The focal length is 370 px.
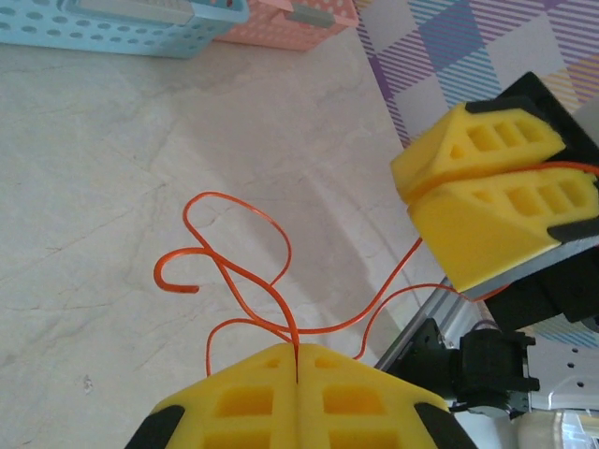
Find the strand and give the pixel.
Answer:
(245,273)

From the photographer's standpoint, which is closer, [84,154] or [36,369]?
[36,369]

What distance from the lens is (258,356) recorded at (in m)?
0.082

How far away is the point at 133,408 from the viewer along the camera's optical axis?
25.2 centimetres

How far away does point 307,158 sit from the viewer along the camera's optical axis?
18.04 inches

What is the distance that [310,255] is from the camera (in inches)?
16.39

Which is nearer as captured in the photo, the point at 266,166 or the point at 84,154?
the point at 84,154

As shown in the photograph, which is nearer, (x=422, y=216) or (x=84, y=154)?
(x=422, y=216)

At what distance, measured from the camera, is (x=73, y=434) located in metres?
0.225

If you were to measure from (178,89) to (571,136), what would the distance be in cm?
31.3

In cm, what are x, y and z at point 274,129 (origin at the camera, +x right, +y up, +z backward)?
(-2.3, 11.2, -42.8)

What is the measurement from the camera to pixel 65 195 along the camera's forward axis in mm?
255

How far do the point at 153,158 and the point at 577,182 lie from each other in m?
0.288

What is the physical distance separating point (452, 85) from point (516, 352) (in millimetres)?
467

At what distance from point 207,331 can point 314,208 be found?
0.201 meters

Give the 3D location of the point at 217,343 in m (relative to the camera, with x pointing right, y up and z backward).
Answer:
(-0.064, -0.099, -0.309)

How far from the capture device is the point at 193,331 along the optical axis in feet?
0.974

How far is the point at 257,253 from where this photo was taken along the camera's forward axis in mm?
364
